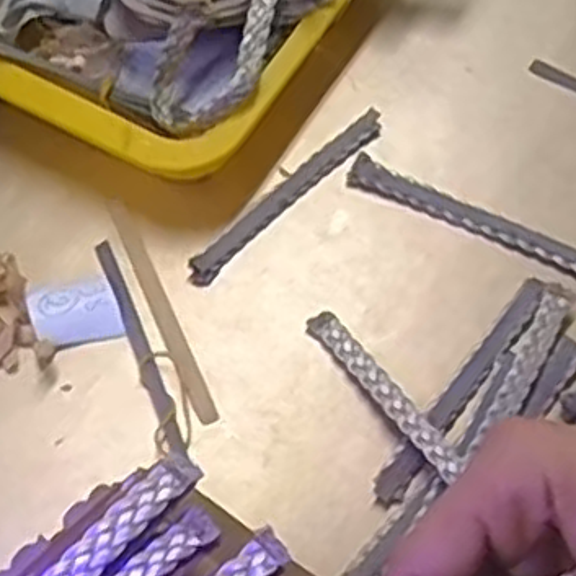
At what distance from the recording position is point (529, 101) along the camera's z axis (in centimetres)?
54.6

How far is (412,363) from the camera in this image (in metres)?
0.46

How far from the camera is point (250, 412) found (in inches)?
17.53

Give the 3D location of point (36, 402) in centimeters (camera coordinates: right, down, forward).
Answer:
(-11.6, 5.3, 44.4)

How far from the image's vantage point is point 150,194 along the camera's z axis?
1.656ft

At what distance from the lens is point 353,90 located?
1.757ft

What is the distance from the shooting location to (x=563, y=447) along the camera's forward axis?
24.3cm

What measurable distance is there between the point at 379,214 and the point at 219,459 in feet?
0.51

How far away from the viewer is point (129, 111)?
1.646ft

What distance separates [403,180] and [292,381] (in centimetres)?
12.3

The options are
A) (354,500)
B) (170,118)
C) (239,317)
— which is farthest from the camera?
(170,118)

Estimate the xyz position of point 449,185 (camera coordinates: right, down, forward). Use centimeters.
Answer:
(8.2, -5.2, 51.6)

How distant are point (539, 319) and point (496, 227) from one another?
0.189 feet

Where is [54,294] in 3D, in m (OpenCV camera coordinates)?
(-0.111, 0.003, 0.463)

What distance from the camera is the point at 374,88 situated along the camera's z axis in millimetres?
538

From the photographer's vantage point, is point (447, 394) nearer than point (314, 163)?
Yes

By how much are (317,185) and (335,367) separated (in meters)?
0.10

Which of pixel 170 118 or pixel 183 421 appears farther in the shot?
pixel 170 118

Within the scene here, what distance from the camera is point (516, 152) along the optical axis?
0.53m

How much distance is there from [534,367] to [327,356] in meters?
0.09

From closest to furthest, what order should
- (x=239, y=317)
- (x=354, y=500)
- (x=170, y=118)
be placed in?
(x=354, y=500) < (x=239, y=317) < (x=170, y=118)

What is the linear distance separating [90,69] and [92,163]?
0.06 meters
